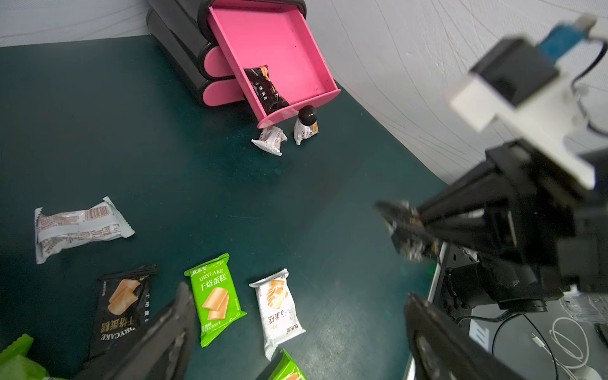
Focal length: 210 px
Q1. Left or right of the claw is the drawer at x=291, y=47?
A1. Left

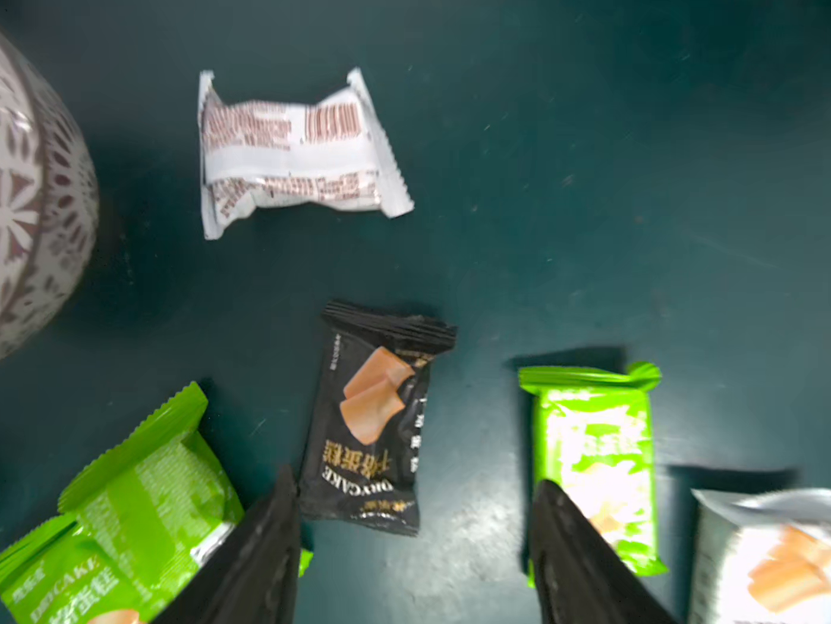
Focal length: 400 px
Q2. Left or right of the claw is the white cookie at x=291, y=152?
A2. Left

